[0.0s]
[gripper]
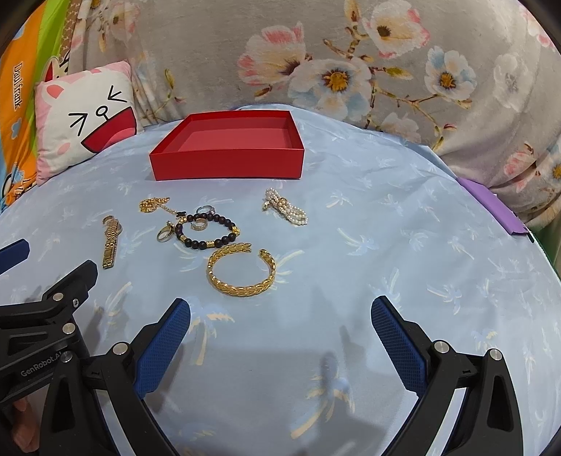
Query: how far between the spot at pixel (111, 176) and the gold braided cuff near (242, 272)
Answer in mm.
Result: 362
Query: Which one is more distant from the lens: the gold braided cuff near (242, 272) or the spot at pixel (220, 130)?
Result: spot at pixel (220, 130)
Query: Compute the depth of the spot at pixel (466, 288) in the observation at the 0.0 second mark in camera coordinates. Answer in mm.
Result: 184
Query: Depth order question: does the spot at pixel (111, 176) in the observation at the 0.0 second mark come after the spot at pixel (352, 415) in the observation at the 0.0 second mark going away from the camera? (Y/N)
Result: Y
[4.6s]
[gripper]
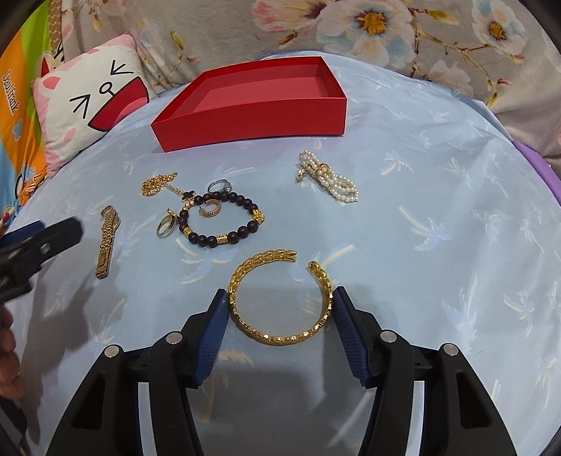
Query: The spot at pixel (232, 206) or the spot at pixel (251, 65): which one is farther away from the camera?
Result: spot at pixel (251, 65)
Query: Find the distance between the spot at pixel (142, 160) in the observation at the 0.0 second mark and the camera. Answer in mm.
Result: 400
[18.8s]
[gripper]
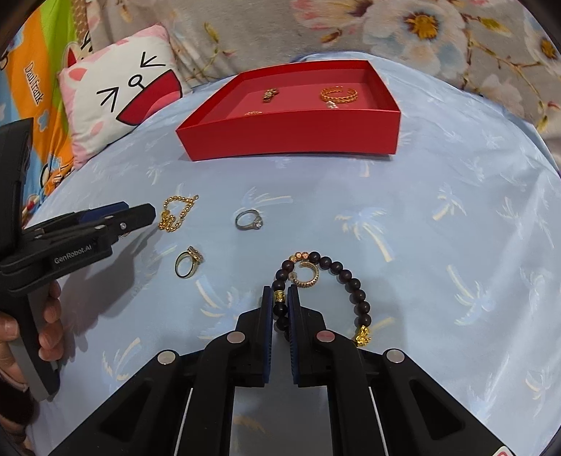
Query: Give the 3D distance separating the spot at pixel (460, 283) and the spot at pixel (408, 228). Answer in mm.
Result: 59
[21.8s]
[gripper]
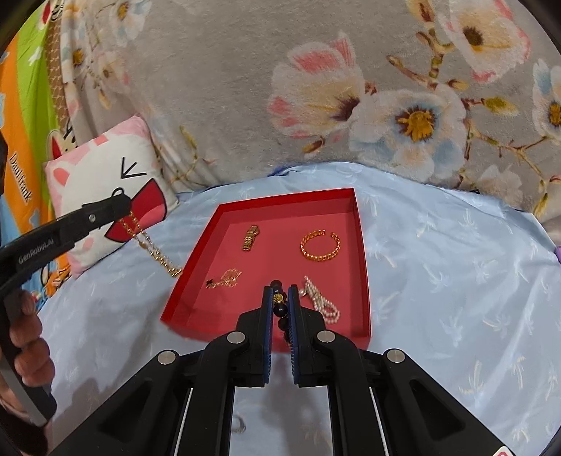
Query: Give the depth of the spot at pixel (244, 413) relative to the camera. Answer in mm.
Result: 173
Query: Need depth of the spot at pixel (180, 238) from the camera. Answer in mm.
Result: 432
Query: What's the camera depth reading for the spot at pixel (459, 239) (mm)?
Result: 264
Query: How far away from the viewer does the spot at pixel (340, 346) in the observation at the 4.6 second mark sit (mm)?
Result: 103
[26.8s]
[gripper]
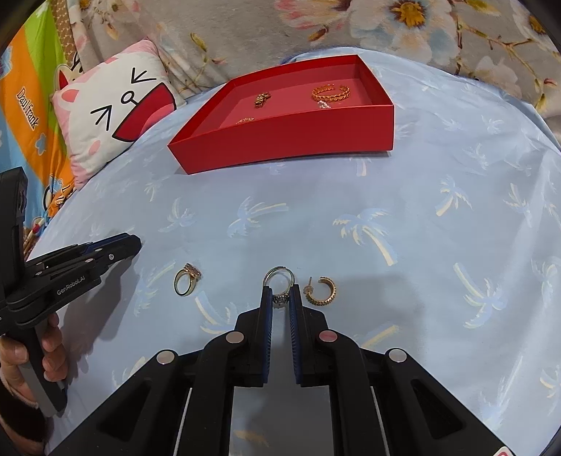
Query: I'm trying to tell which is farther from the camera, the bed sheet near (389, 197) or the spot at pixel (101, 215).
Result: spot at pixel (101, 215)
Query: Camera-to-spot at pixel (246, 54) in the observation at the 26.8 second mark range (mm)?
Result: 415
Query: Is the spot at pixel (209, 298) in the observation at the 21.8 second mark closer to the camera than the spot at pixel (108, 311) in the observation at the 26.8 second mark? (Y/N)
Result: N
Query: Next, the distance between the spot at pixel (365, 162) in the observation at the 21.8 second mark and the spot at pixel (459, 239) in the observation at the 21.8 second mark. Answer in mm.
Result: 221
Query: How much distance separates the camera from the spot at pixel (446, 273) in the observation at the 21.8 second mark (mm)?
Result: 251
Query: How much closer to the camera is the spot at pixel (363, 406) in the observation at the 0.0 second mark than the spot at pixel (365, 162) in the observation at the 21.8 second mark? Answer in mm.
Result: 290
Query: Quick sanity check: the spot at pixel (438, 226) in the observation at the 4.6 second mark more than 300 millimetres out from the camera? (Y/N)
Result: N
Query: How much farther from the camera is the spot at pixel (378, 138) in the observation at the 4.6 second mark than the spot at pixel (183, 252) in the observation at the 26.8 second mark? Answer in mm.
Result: 71
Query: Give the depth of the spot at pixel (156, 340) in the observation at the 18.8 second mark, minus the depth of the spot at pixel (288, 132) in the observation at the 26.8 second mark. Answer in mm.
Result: -76
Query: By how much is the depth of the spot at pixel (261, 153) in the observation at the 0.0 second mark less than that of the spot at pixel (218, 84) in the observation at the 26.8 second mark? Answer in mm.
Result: 195
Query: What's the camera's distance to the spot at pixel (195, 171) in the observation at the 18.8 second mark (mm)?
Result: 241
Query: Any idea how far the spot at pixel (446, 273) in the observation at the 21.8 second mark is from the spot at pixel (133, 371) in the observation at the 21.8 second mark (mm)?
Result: 464
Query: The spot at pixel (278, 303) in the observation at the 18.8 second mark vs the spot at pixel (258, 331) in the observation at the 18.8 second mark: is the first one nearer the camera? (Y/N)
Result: N
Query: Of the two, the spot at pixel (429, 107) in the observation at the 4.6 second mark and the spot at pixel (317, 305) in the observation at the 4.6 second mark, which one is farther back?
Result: spot at pixel (429, 107) in the observation at the 4.6 second mark
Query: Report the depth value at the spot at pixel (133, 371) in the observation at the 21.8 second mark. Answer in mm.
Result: 214
